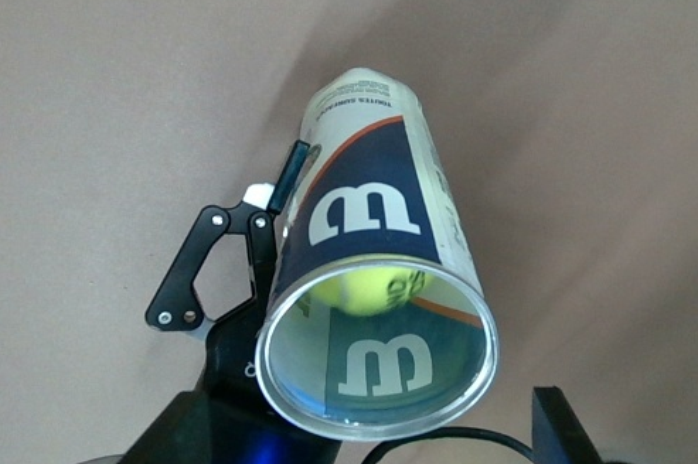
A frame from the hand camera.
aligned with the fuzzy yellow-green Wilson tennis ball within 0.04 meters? yes
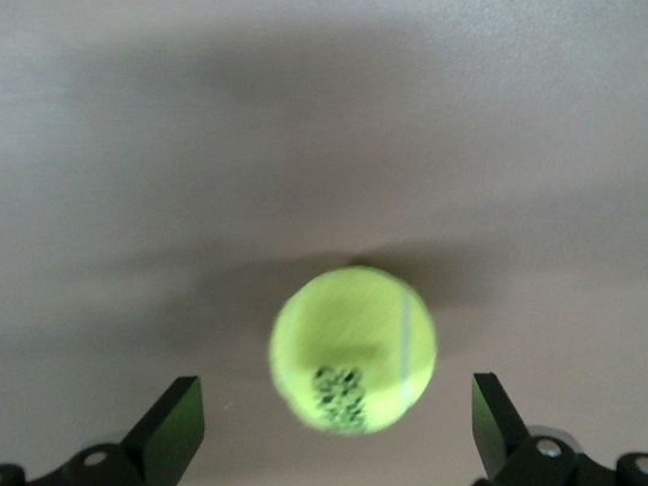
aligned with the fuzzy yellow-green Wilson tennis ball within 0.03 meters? yes
